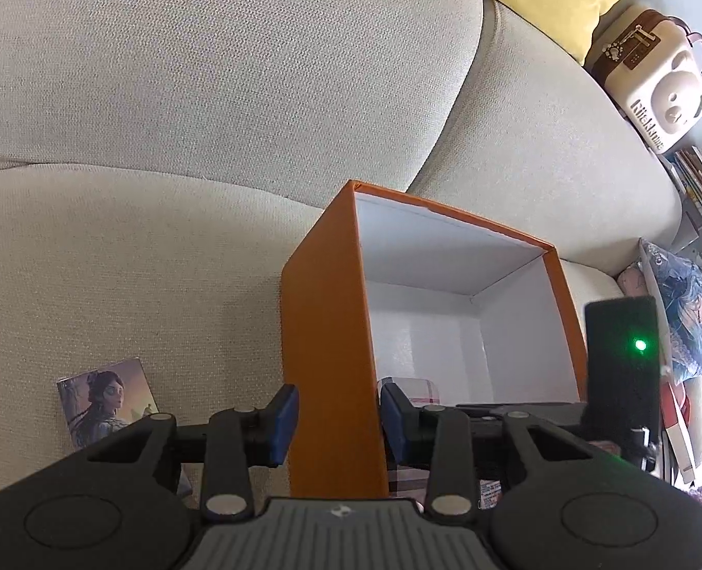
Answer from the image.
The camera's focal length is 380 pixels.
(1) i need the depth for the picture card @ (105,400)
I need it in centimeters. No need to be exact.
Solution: 17 centimeters.
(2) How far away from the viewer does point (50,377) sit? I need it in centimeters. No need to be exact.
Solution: 18 centimeters.
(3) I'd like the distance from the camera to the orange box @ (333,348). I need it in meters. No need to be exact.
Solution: 0.19 meters.
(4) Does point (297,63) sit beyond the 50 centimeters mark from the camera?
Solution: No.
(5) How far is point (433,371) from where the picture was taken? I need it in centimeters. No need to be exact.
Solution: 32 centimeters.
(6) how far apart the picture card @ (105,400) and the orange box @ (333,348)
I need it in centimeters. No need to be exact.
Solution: 13 centimeters.
